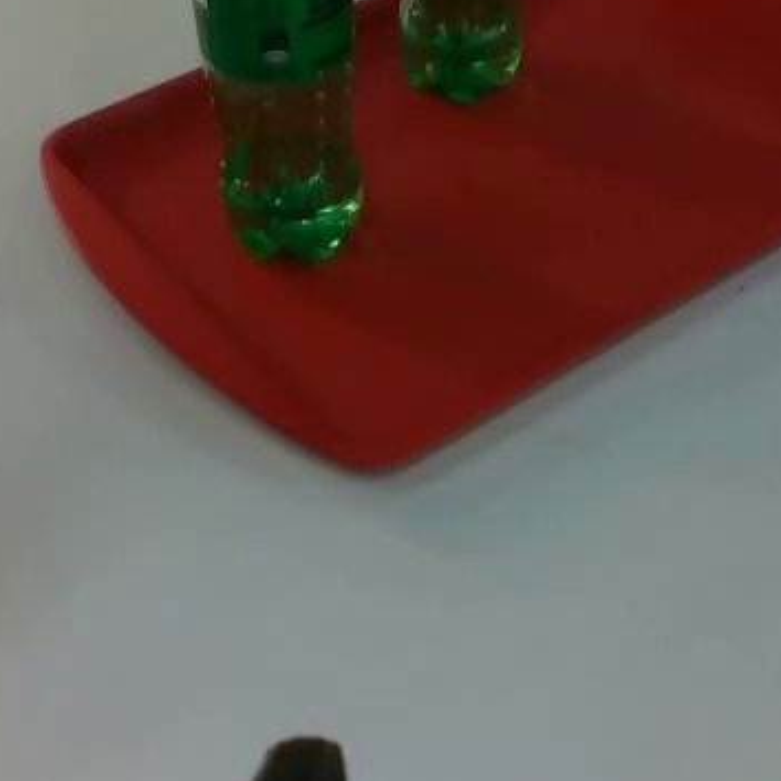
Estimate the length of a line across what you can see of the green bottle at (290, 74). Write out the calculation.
Real size ≈ 5.7 cm
Endpoints: (207, 79), (352, 72)
Size in pixels = sqrt((352 - 207)^2 + (79 - 72)^2) = 145 px
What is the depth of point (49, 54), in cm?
69.6
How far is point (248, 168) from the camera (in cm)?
55.7
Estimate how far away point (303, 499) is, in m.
0.50
